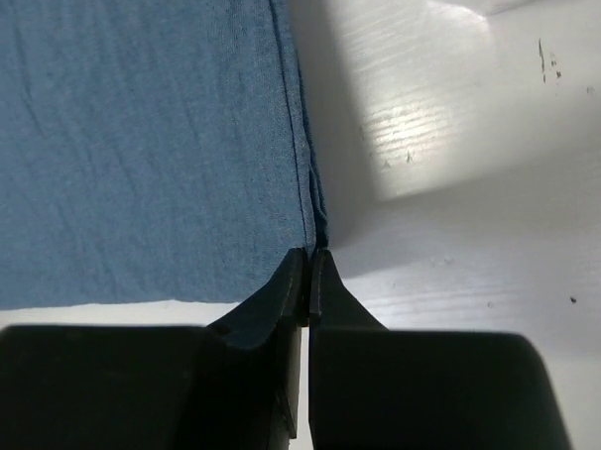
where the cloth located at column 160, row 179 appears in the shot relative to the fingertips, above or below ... above
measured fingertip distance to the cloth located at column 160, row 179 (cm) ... 11.0
